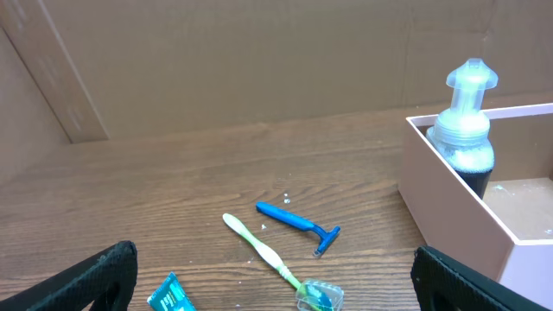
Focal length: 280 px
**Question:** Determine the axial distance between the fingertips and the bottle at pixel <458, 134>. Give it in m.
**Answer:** 0.155

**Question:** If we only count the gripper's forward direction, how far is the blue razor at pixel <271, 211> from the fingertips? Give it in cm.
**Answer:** 21.3

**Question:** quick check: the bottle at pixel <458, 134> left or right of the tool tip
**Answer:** right

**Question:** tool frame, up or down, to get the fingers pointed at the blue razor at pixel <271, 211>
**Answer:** down

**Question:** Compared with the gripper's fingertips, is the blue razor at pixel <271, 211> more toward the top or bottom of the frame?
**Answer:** top

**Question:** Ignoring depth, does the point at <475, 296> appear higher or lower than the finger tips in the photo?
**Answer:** lower

